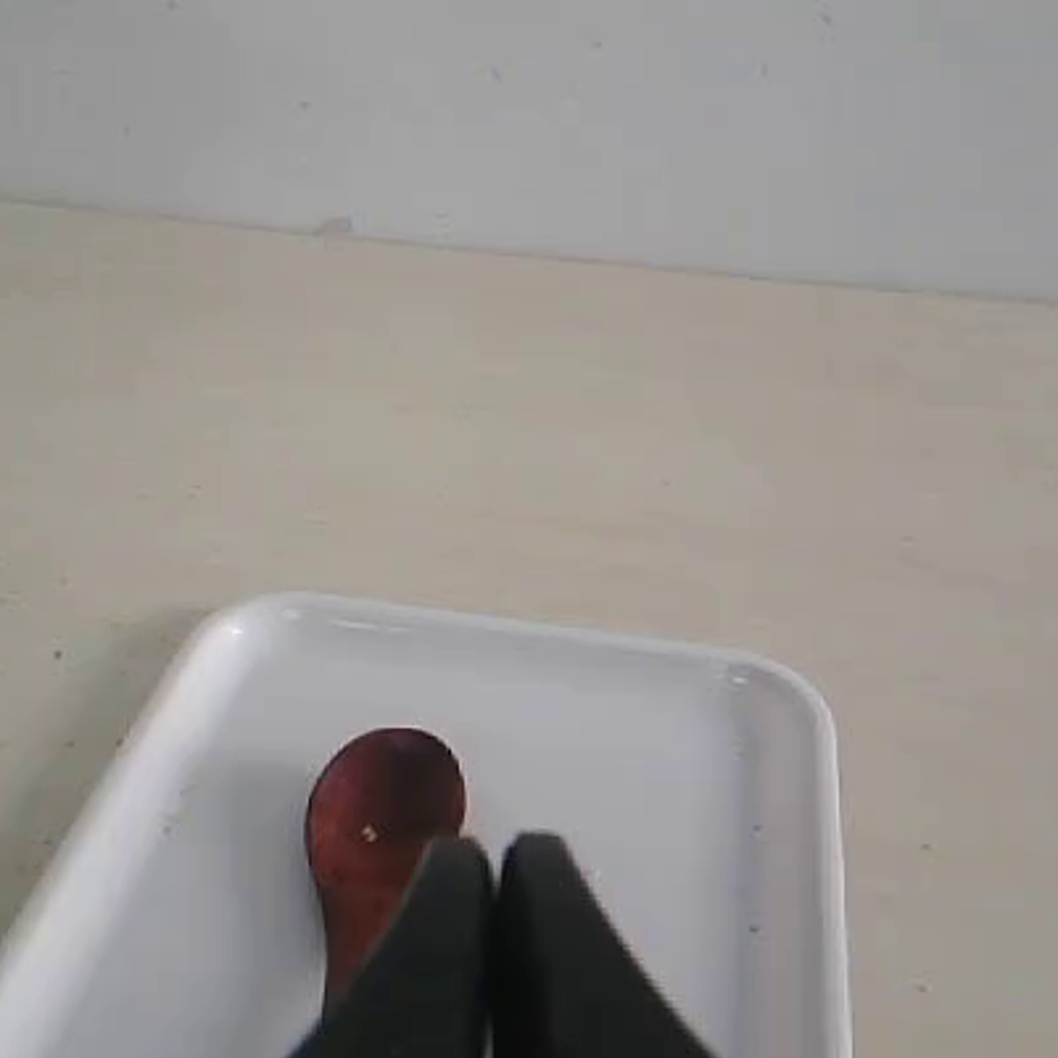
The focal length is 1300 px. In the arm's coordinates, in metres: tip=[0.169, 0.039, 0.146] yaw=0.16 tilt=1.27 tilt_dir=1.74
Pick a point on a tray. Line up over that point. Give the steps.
Tray: at (653, 795)
Spot straight below the gripper: below the image
Offset right in the image ~ 0.040 m
Offset up in the image ~ 0.184 m
Image right, in the arm's axes = (cos(yaw), sin(yaw)) = (cos(0.16), sin(0.16)) = (0.987, 0.159)
Image up, in the arm's axes = (-sin(yaw), cos(yaw)) = (-0.159, 0.987)
Move = offset right * image right + offset up * image up = 0.040 * (0.987, 0.159) + 0.184 * (-0.159, 0.987) = (0.010, 0.188) m
New position = tip + move = (0.169, 0.039) + (0.010, 0.188) = (0.179, 0.227) m
Length of the move = sqrt(0.010**2 + 0.188**2) = 0.188 m
Lined up to begin with (within 0.02 m)? 0.188 >= 0.02, so no
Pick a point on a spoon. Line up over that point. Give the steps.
Spoon: at (381, 816)
Spot straight below the gripper: below the image
Offset right in the image ~ -0.035 m
Offset up in the image ~ 0.156 m
Image right, in the arm's axes = (cos(yaw), sin(yaw)) = (cos(0.16), sin(0.16)) = (0.987, 0.159)
Image up, in the arm's axes = (-sin(yaw), cos(yaw)) = (-0.159, 0.987)
Move = offset right * image right + offset up * image up = -0.035 * (0.987, 0.159) + 0.156 * (-0.159, 0.987) = (-0.059, 0.148) m
New position = tip + move = (0.169, 0.039) + (-0.059, 0.148) = (0.110, 0.187) m
Length of the move = sqrt((-0.059)**2 + 0.148**2) = 0.159 m
Lined up to begin with (within 0.02 m)? 0.159 >= 0.02, so no
